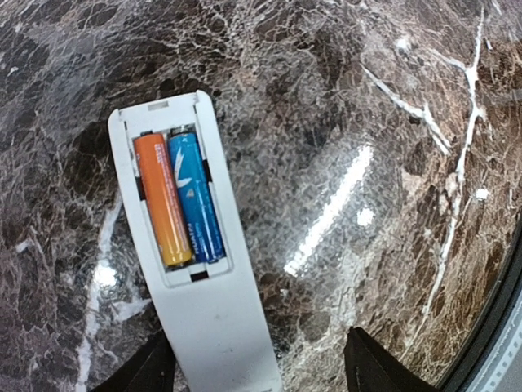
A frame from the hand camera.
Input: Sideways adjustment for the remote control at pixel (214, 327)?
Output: Left by 0.6 in.
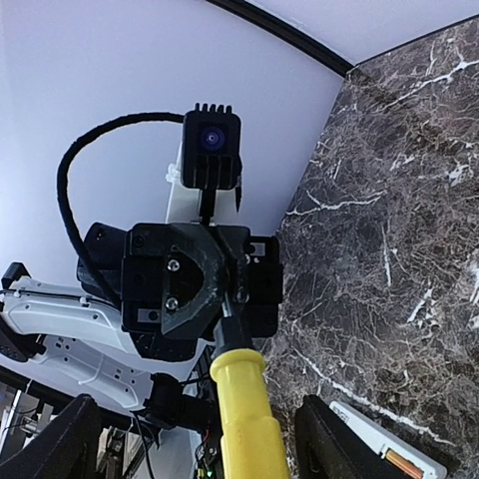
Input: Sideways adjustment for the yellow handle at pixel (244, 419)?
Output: Right by 0.5 in.
